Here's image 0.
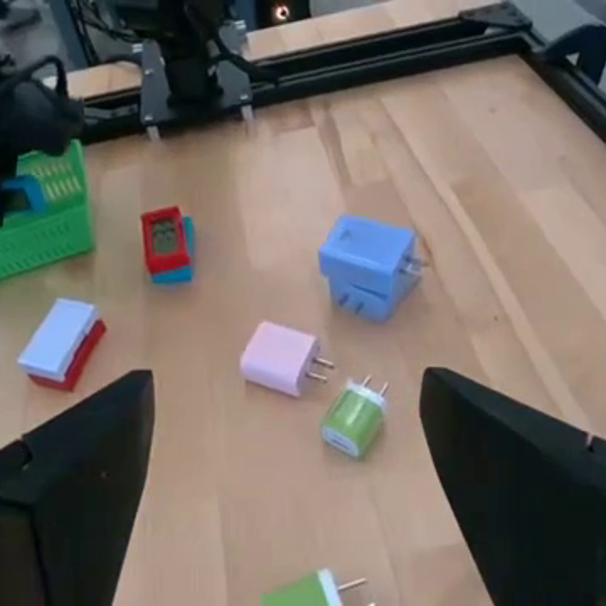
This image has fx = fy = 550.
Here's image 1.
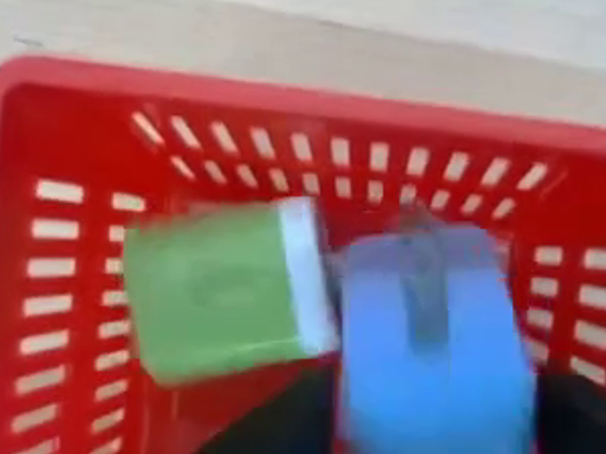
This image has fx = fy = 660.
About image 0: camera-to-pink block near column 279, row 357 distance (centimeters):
37
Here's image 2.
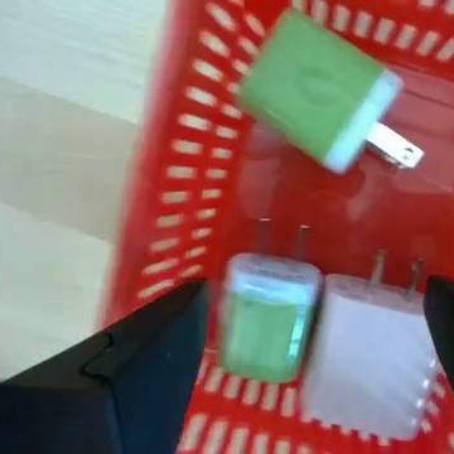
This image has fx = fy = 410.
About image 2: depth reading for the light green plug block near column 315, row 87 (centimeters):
11
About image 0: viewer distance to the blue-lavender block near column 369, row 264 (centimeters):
37
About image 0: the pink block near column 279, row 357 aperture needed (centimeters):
5
